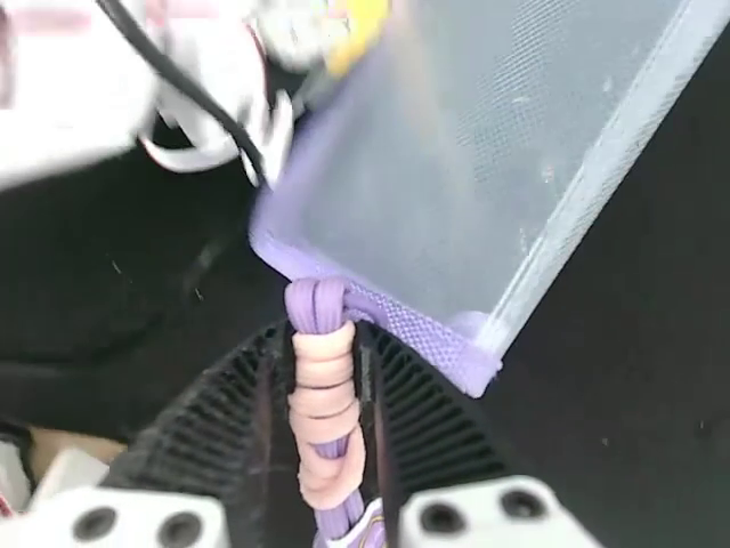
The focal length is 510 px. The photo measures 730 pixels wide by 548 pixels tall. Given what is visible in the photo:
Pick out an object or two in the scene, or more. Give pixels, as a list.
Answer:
- purple cord [329,303]

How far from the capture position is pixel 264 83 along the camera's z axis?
196 mm

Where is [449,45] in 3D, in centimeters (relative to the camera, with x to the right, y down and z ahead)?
(3.1, -9.3, 20.9)

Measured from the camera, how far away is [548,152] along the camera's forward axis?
0.219 m

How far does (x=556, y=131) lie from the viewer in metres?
0.218

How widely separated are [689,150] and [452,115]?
12.3cm

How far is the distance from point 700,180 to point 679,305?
63 mm

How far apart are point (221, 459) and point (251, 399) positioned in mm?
15

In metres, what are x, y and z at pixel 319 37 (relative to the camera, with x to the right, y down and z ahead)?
(-0.020, -0.089, 0.194)

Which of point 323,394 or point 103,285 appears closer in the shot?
point 323,394

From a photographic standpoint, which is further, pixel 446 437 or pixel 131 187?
pixel 131 187

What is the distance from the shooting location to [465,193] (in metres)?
0.221

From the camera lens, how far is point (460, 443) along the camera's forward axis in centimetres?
9.1

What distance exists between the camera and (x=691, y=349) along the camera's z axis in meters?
0.272

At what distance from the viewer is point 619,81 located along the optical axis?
8.52 inches

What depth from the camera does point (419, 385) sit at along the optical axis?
0.350ft
